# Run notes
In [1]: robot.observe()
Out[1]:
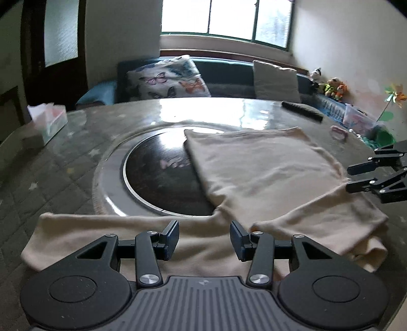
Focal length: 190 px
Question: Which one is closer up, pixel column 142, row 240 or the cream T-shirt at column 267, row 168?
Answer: pixel column 142, row 240

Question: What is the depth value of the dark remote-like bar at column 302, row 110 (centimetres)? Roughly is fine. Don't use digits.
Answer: fifty-nine centimetres

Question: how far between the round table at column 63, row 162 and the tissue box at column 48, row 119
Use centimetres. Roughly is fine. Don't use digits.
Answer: sixteen centimetres

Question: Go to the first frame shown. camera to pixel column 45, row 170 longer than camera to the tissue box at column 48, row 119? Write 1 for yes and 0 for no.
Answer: 0

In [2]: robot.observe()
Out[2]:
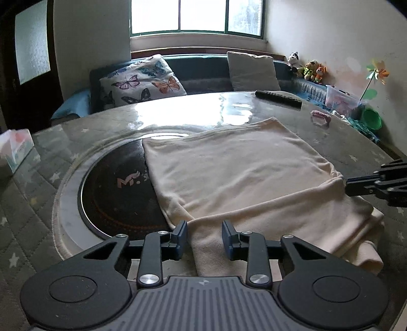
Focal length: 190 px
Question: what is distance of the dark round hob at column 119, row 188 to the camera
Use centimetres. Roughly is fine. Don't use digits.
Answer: twenty-four centimetres

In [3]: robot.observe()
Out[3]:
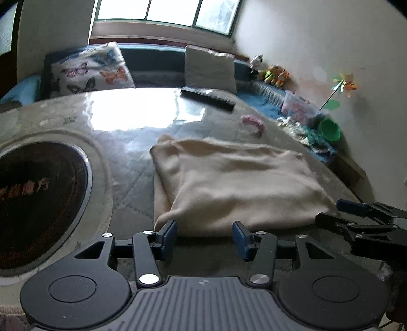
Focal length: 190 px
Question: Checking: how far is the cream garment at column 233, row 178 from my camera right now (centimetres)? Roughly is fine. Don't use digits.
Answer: twenty-five centimetres

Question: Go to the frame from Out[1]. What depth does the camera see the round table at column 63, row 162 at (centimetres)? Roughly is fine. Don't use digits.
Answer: twenty-seven centimetres

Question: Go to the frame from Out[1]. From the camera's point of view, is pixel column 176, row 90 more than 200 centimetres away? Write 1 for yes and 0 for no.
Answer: 0

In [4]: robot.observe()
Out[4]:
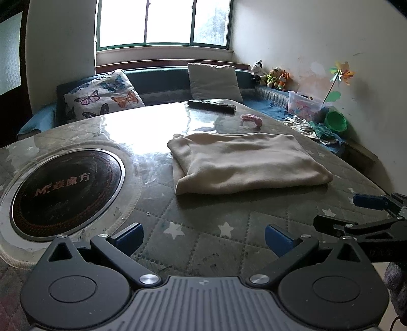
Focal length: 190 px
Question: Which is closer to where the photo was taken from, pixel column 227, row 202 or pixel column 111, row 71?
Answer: pixel column 227, row 202

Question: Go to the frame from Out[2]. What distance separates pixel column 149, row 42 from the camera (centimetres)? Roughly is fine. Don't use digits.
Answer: one hundred eighty-six centimetres

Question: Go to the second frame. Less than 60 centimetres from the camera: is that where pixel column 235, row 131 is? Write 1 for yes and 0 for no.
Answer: 1

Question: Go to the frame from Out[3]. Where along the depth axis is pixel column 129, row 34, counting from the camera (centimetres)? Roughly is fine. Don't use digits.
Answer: one hundred sixty-eight centimetres

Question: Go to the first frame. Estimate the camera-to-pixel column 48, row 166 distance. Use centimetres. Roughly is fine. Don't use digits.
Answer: twenty-six centimetres

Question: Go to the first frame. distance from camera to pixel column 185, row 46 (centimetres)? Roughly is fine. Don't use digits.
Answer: two hundred two centimetres

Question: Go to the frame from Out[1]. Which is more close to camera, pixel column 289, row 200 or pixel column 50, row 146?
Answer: pixel column 289, row 200

